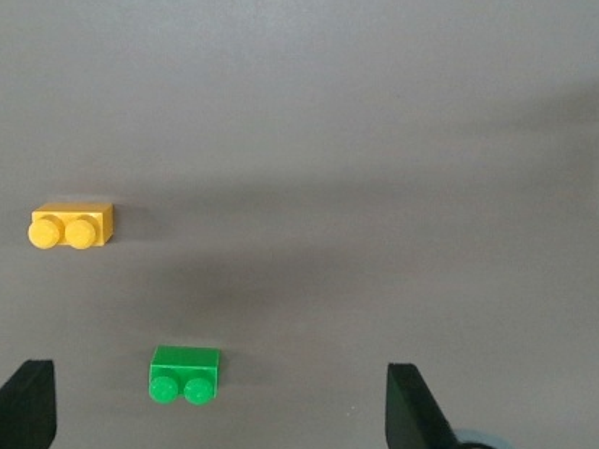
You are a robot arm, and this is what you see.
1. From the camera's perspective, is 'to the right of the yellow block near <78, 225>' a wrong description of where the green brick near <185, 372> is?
no
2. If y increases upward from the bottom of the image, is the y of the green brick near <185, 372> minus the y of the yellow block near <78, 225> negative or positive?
negative
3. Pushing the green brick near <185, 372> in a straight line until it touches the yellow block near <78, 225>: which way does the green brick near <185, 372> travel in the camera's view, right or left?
left
